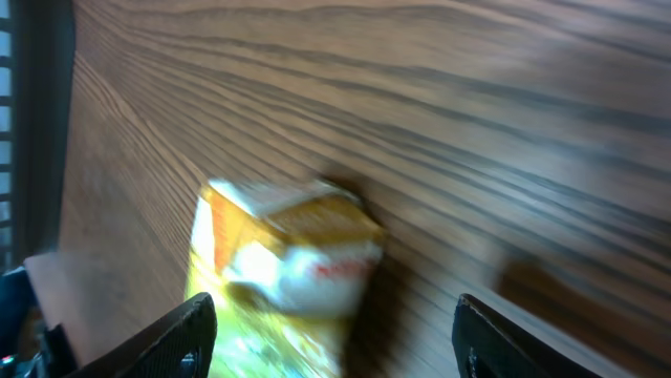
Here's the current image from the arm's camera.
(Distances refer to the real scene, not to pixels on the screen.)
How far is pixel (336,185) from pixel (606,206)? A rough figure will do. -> Measured in 3D, the distance from pixel (336,185) to pixel (606,206) is 87 millimetres.
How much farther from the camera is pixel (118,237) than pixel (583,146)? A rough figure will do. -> The extra depth of pixel (118,237) over pixel (583,146) is 207 millimetres.
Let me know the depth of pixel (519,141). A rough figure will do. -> The camera is separated from pixel (519,141) by 97 millimetres.
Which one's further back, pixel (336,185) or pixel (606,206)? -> Of pixel (336,185) and pixel (606,206), the more distant from the viewpoint is pixel (336,185).
